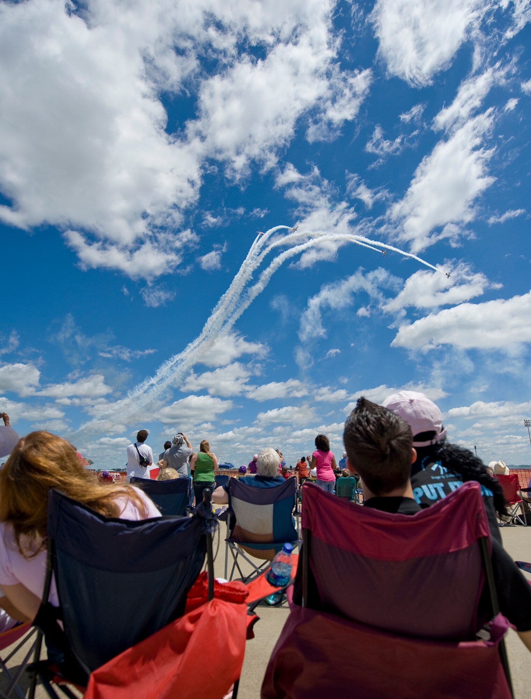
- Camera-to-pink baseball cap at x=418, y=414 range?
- Its depth is about 1.69 meters.
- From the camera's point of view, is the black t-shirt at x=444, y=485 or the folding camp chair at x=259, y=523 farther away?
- That would be the folding camp chair.
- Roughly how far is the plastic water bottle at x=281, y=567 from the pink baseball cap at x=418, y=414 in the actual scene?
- Approximately 0.75 meters.
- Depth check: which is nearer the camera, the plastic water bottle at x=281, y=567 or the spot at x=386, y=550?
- Closer: the spot at x=386, y=550
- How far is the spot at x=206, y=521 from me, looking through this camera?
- 1.39 meters, roughly.
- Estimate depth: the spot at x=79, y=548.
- 1.39 meters from the camera.
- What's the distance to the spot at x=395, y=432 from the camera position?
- It's roughly 1.27 meters from the lens.
